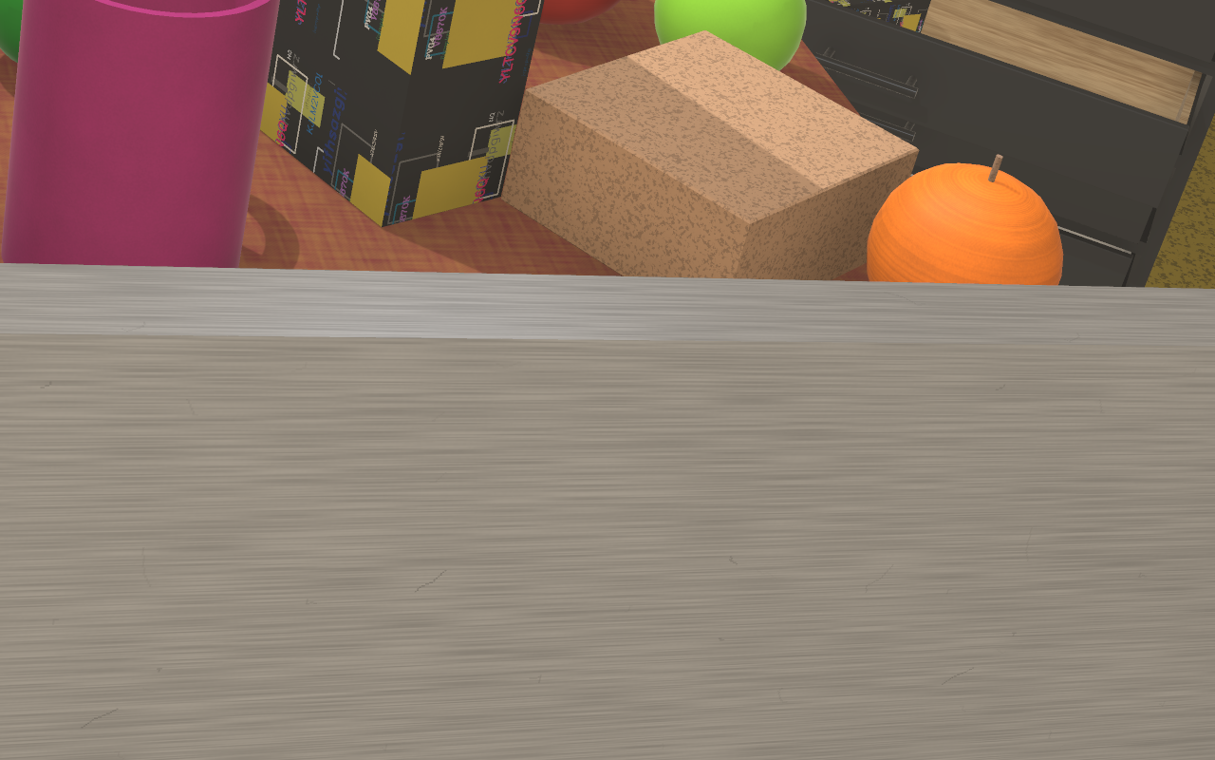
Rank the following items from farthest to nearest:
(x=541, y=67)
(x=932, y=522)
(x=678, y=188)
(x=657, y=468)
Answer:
1. (x=541, y=67)
2. (x=678, y=188)
3. (x=932, y=522)
4. (x=657, y=468)

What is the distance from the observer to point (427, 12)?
812 millimetres

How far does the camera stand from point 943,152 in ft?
8.17

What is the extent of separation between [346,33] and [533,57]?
173 mm

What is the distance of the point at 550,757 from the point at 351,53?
17.55 inches

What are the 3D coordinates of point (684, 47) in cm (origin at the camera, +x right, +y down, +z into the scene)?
(3.1, -13.2, 92.8)

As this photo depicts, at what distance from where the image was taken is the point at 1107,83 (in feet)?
8.09

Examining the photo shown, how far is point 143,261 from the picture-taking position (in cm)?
75.8

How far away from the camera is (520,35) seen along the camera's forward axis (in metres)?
0.85

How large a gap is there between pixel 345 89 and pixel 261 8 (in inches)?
4.81

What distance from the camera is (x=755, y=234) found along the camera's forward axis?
82.7 centimetres

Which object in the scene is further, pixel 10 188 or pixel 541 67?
pixel 541 67

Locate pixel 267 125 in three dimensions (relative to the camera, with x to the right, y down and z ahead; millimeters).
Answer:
(-130, -97, 894)

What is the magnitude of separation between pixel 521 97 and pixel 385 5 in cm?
7.2

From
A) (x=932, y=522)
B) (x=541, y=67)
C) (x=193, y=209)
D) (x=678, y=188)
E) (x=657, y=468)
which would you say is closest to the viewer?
(x=657, y=468)

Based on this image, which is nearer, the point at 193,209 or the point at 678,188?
the point at 193,209

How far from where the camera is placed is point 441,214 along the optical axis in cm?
87.6

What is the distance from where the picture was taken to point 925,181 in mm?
850

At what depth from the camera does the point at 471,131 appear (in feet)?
2.83

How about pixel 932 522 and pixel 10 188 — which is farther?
pixel 10 188

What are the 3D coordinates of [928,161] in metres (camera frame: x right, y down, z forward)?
(0.344, -0.233, 2.500)

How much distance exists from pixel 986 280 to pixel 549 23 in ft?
0.90

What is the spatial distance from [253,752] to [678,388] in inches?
4.07
